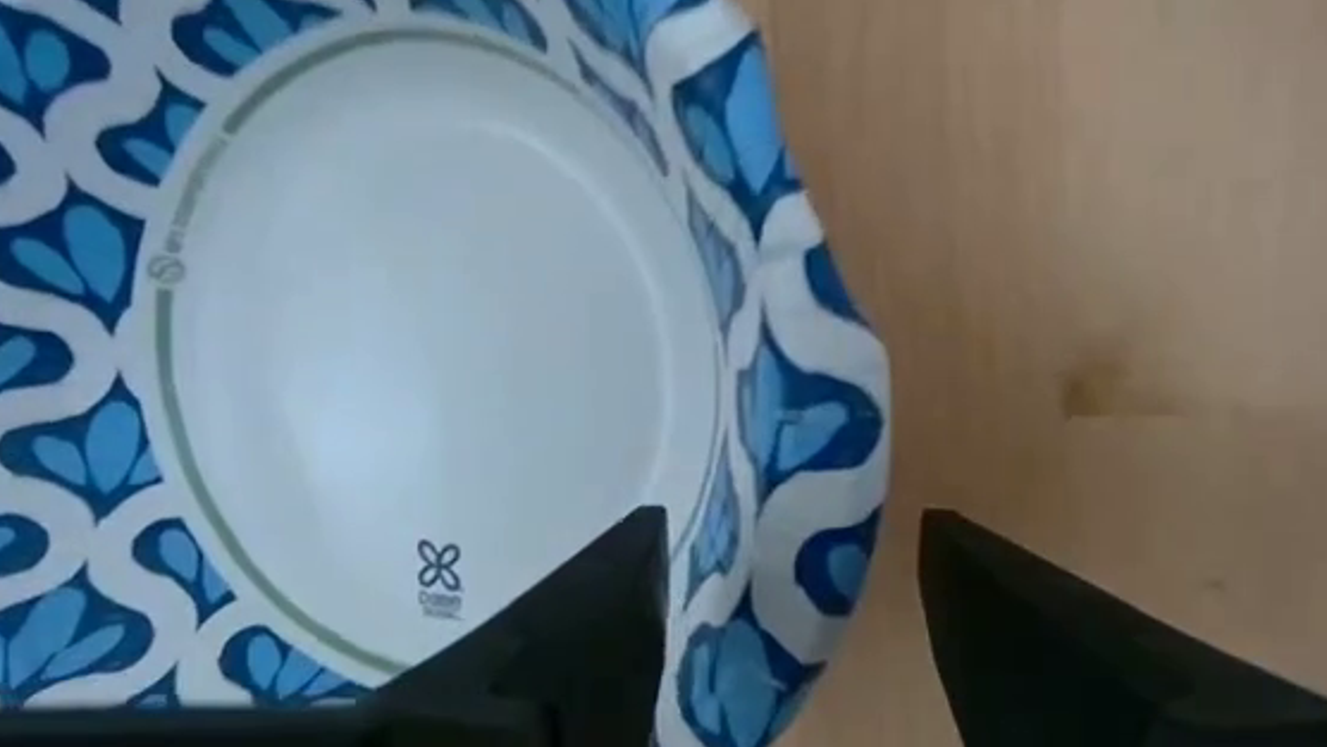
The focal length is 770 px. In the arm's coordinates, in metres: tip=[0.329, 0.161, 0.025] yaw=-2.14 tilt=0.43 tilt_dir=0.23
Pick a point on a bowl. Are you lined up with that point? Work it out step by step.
Bowl: at (416, 309)
Going straight down, the gripper lands at: (849, 509)
Offset right in the image: about -0.087 m
Offset up in the image: about 0.038 m
Image right, in the arm's axes = (cos(yaw), sin(yaw)) = (cos(-2.14), sin(-2.14)) = (-0.539, -0.842)
Image up, in the arm's axes = (-sin(yaw), cos(yaw)) = (0.842, -0.539)
Move = offset right * image right + offset up * image up = -0.087 * (-0.539, -0.842) + 0.038 * (0.842, -0.539) = (0.079, 0.053) m
Goal = tip + move = (0.329, 0.161) + (0.079, 0.053) = (0.408, 0.214) m
Length of the move = sqrt(0.079^2 + 0.053^2) = 0.095 m
Lined up (within 0.02 m)? 0.095 >= 0.02, so no
